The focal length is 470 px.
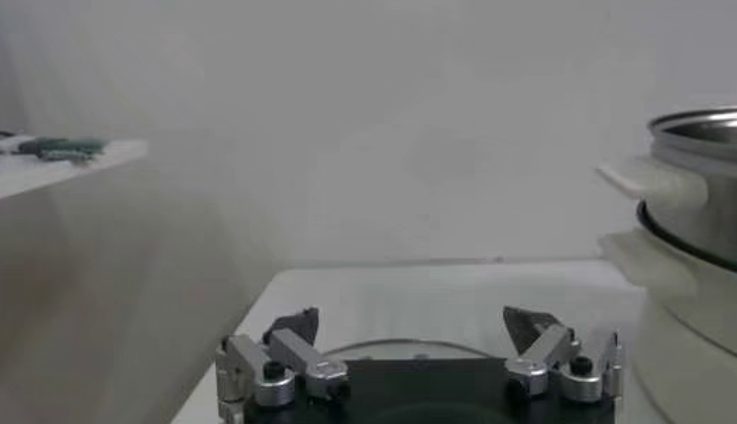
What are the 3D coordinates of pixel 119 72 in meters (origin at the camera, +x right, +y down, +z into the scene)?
(-0.347, -0.194, 0.656)

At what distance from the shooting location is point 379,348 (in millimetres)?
478

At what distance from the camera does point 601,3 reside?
0.556 meters

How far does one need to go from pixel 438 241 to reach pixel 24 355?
73.8 cm

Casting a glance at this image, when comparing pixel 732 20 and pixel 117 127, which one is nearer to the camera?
pixel 732 20

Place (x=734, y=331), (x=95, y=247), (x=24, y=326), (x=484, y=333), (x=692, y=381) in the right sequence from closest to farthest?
(x=734, y=331) < (x=692, y=381) < (x=484, y=333) < (x=95, y=247) < (x=24, y=326)

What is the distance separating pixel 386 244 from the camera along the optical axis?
684 millimetres

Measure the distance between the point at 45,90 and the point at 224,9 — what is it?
0.297m

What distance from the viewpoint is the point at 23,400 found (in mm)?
847

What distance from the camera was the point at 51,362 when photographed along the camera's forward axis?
2.677ft

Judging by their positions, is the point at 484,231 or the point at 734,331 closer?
the point at 734,331

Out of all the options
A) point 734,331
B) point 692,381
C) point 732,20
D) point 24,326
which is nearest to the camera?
point 734,331

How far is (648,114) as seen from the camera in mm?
586

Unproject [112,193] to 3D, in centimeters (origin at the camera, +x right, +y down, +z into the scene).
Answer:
(-38.6, -2.7, 71.1)

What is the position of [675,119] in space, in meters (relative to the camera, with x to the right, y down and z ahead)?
(0.271, -0.082, 0.396)

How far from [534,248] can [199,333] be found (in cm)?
54.5

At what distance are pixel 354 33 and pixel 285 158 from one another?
195 millimetres

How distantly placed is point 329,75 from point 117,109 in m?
0.312

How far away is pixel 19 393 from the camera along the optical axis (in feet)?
2.763

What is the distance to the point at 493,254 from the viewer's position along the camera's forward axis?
26.30 inches

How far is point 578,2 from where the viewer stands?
55.8 cm

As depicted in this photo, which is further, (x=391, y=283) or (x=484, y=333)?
(x=391, y=283)

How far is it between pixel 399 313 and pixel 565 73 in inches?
14.51
